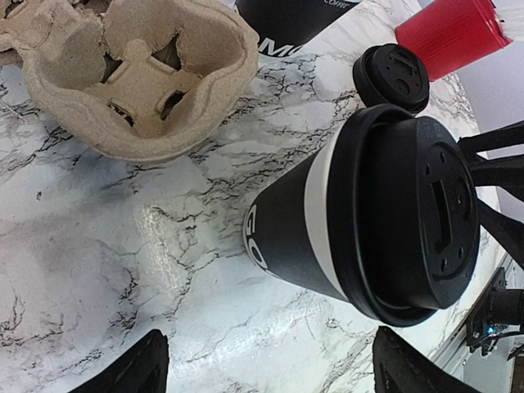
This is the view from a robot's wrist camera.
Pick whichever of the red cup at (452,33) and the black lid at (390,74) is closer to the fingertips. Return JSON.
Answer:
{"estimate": "black lid"}
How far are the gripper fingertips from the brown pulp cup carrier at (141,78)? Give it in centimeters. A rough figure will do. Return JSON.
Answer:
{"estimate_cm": 16}
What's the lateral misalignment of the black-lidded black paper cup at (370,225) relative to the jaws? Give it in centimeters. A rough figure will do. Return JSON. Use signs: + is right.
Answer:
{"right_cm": 3}
